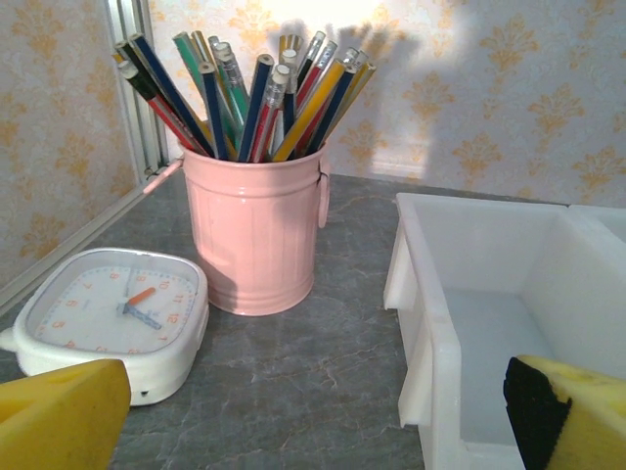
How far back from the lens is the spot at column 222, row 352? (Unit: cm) 24.3
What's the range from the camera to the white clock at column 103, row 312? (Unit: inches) 8.6
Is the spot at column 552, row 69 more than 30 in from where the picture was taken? No.
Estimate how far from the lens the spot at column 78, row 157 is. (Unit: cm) 40.7
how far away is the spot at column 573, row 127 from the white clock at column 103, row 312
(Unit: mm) 503
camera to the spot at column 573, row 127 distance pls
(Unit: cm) 43.6
